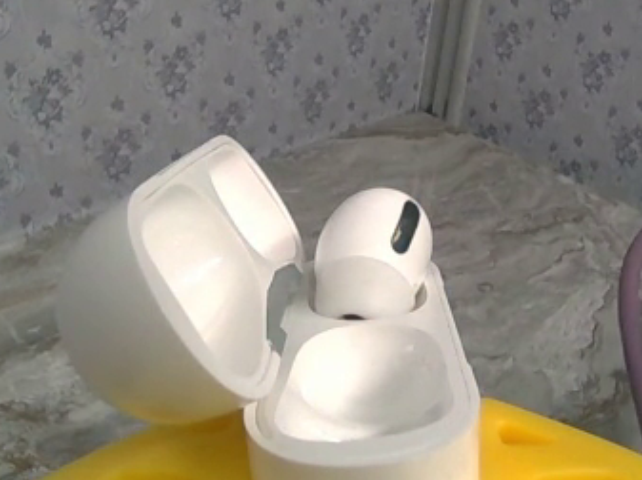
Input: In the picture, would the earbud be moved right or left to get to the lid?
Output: Left
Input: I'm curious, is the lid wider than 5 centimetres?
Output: Nope
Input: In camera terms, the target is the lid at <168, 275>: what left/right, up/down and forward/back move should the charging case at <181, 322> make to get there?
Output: Left: 0.2 centimetres, up: 0.4 centimetres, forward: 0.3 centimetres
